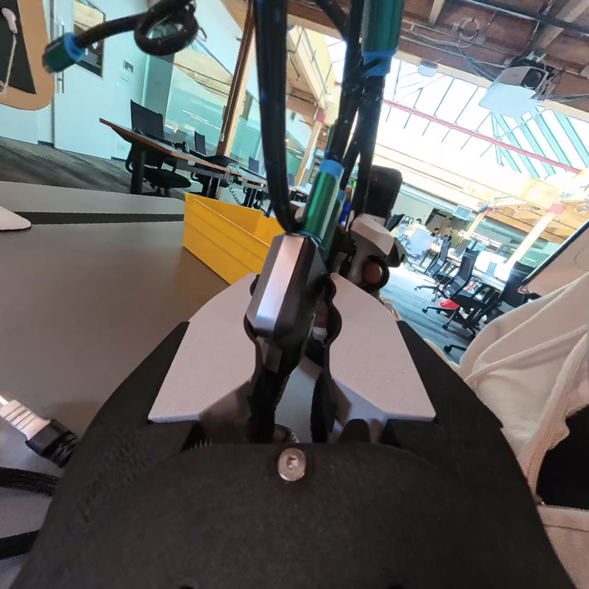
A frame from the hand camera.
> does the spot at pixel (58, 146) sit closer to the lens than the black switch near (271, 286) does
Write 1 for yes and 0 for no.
0
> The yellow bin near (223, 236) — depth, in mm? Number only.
417
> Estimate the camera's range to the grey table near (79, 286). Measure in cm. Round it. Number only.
28
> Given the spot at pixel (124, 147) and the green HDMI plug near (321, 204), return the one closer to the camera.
green HDMI plug near (321, 204)
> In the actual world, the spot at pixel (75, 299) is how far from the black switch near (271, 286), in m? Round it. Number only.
0.28
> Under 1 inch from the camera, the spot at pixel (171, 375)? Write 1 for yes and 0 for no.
0
